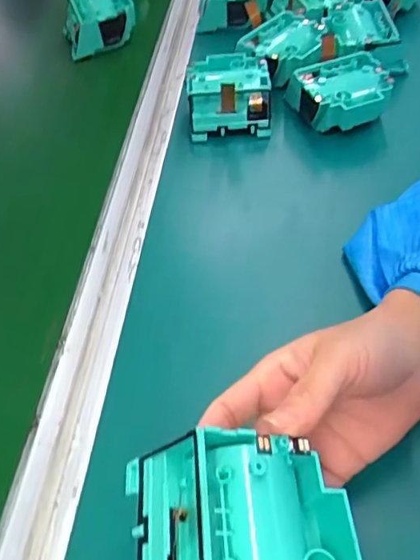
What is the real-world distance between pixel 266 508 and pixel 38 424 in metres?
0.188

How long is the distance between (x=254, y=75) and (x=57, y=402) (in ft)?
1.058

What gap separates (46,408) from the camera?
339mm

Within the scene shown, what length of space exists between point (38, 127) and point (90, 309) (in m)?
0.858

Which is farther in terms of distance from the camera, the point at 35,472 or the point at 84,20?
the point at 84,20

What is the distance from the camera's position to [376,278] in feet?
1.163

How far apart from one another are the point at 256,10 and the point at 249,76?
126 mm

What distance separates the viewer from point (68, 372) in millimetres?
353

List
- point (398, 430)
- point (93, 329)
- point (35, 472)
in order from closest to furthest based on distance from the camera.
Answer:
point (398, 430) < point (35, 472) < point (93, 329)

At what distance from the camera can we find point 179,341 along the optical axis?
0.485m

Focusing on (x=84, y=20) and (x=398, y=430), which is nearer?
(x=398, y=430)

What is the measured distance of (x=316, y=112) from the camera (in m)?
0.450

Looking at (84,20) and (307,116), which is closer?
(307,116)

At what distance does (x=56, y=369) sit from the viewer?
357 mm

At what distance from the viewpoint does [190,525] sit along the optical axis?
0.205 meters

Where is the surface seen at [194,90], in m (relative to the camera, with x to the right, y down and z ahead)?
(-0.014, -0.169, 0.466)

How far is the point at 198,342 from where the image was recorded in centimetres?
48.8

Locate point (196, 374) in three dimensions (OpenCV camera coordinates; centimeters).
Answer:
(-1.2, 8.5, 48.7)

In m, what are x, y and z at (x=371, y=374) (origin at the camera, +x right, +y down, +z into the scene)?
(0.073, 0.043, 0.246)

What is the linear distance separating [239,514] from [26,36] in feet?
3.380

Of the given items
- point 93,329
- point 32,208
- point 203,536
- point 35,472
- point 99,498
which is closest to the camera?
point 203,536

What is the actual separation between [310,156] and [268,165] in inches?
1.54

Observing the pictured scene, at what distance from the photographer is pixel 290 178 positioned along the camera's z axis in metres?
0.472
